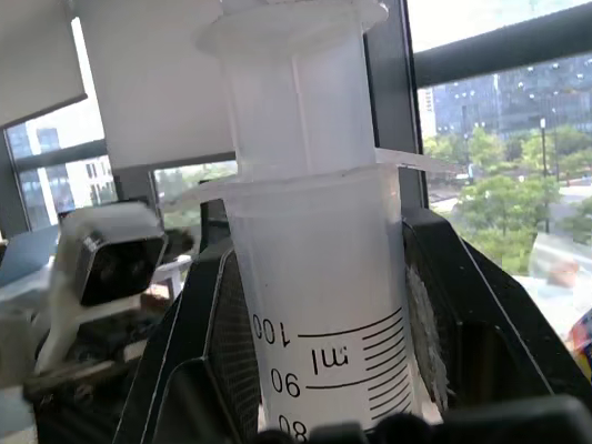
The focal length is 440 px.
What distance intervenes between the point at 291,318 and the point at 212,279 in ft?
0.05

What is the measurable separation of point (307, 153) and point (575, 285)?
1.483ft

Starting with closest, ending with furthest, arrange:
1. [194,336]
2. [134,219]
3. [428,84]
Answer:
[194,336] → [134,219] → [428,84]

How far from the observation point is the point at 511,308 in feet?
0.21

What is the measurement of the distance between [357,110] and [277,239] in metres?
0.03

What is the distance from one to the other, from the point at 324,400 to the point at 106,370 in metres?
0.13

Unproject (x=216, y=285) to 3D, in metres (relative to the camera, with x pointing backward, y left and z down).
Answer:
(-0.078, 0.014, 0.011)

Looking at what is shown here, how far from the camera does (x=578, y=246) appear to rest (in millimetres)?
434

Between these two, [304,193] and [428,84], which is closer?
[304,193]

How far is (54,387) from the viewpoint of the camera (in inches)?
6.83

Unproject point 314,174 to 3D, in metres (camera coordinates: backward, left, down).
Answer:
(-0.075, -0.003, -0.008)

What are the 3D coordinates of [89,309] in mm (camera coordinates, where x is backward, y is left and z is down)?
(-196, 93, 39)

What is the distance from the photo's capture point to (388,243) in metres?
0.08

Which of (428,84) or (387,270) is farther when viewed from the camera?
(428,84)

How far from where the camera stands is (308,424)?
88 mm

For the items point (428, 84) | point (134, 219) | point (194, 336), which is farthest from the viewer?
point (428, 84)

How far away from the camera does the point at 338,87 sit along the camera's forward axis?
74 mm

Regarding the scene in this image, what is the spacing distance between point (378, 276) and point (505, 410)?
31 millimetres

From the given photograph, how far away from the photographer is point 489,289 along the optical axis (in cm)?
6.8

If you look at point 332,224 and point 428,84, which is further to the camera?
point 428,84

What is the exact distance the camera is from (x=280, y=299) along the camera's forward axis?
0.263 ft

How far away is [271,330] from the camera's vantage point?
0.08 meters
